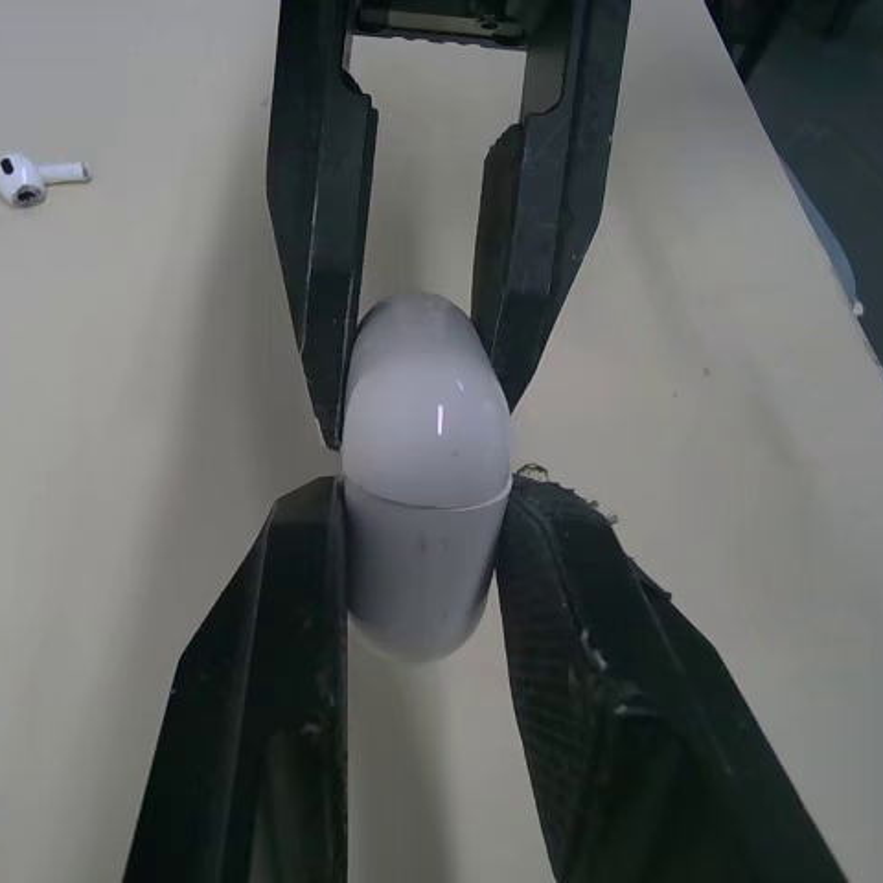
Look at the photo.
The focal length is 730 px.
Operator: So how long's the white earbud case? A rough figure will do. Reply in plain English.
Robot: The physical length of the white earbud case comes to roughly 5cm.
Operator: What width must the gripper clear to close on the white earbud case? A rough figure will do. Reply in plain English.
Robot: Edge to edge, the white earbud case spans 2cm.
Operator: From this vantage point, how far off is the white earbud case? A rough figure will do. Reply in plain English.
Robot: The white earbud case sits 8cm from the camera.
